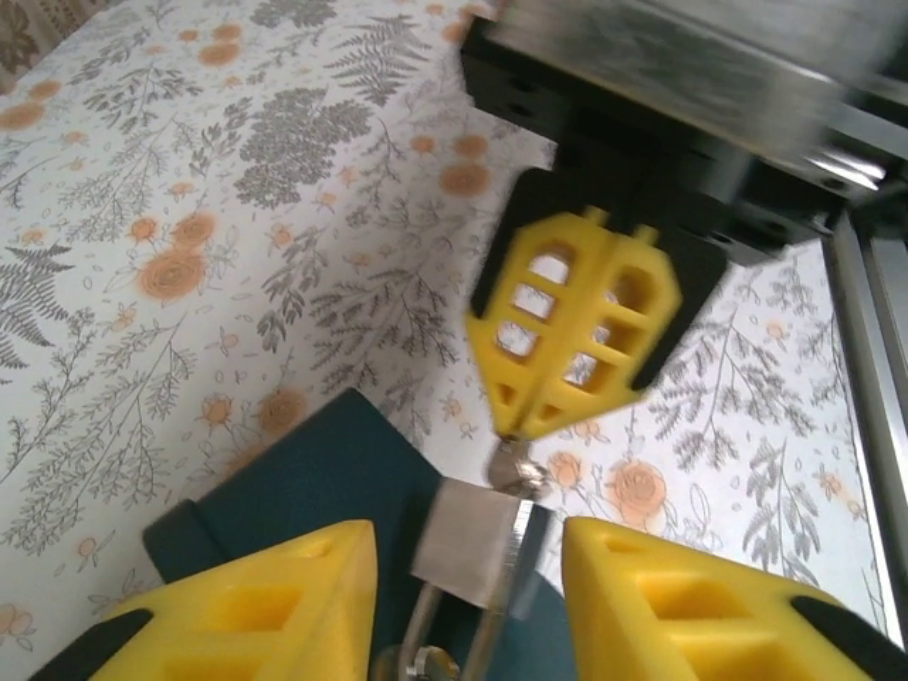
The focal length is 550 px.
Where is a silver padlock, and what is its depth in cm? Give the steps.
Pixel: (480, 545)
Opposite edges: (419, 578), (525, 606)
Apparent size = √((525 − 419)² + (606 − 578)²) = 110 px
True size ≈ 2.6 cm
Distance = focal length × true size ÷ apparent size = 550 × 2.6 ÷ 110 = 13.0 cm
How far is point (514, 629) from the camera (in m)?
0.14
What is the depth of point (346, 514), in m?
0.16
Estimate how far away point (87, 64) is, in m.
0.53
